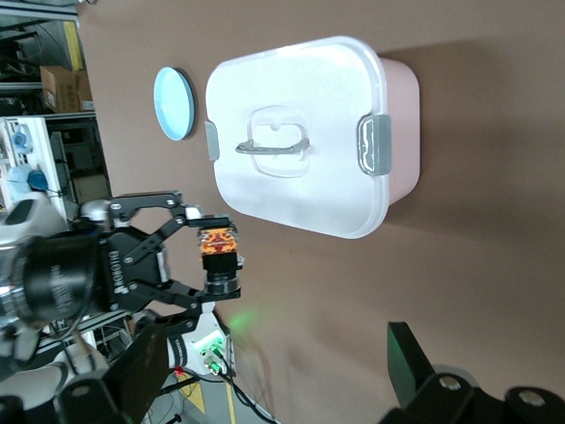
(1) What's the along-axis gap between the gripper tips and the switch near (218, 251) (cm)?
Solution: The switch near (218, 251) is 20.7 cm ahead.
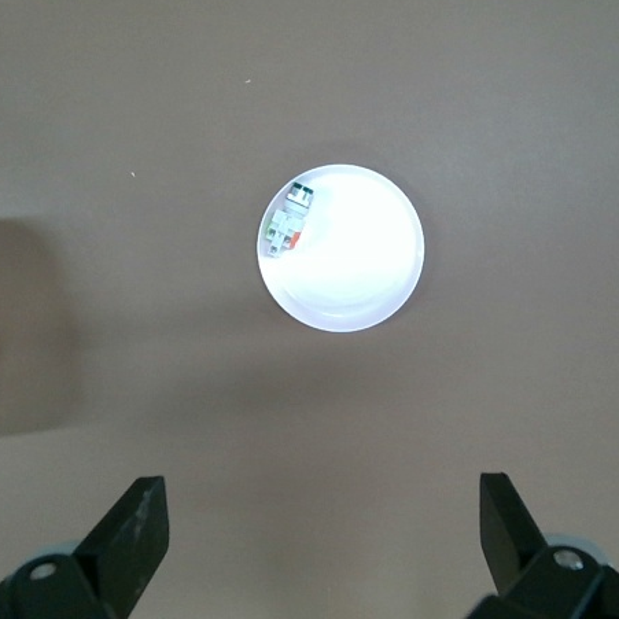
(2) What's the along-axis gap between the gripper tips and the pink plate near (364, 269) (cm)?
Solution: The pink plate near (364, 269) is 44.3 cm ahead.
